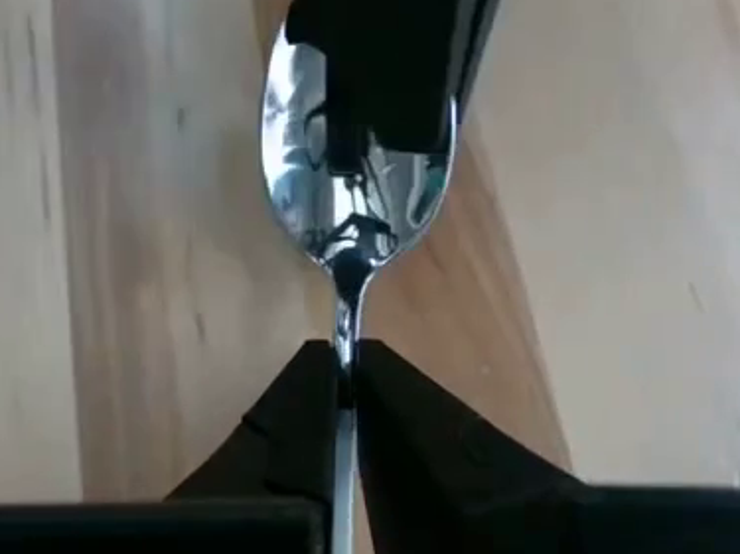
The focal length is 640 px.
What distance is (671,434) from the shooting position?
130mm

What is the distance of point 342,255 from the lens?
0.12m

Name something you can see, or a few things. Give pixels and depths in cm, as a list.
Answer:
- silver spoon (348, 160): 11.4 cm

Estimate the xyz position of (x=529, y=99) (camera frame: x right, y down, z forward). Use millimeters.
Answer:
(35, -39, 146)

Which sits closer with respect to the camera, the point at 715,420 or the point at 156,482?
the point at 156,482

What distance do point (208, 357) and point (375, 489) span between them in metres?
0.05

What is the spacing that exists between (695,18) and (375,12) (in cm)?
10.1

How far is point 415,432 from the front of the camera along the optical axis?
0.239 feet

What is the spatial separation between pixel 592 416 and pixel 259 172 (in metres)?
0.08

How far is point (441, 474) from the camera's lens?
0.06m

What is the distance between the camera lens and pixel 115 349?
115mm

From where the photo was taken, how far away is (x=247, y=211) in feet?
0.42

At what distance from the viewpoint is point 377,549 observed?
8.6cm

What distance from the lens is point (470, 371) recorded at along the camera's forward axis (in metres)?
0.13

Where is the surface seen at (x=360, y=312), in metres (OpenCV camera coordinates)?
(-0.002, 0.006, 0.119)

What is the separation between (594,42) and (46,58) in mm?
123

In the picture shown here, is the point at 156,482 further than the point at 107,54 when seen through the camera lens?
No
